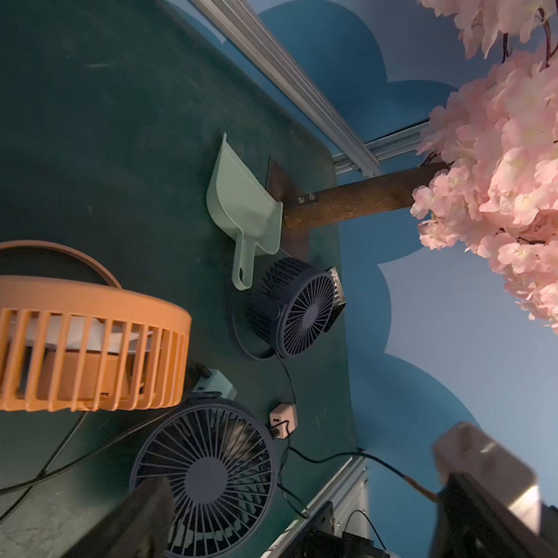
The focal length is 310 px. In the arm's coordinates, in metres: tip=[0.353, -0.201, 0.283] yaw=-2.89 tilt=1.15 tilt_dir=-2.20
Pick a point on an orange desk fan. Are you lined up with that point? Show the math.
Orange desk fan: pixel (59, 343)
Spot straight below the gripper: (74, 412)
Error right in the picture ≈ -0.009 m
Error up in the picture ≈ 0.034 m
Picture right, in the arm's axes = (cos(yaw), sin(yaw)) = (cos(-2.89), sin(-2.89)) = (-0.969, -0.249)
Picture up, in the arm's axes = (-sin(yaw), cos(yaw)) = (0.249, -0.969)
Move = error right × picture right + error up × picture up = -0.009 × (-0.969, -0.249) + 0.034 × (0.249, -0.969) = (0.017, -0.031) m
Goal = tip + move = (0.353, -0.201) + (0.017, -0.031) = (0.370, -0.232) m
Distance to move = √(0.017² + (-0.031)²) = 0.035 m
Lined up (within 0.02 m)? 0.035 ≥ 0.02, so no
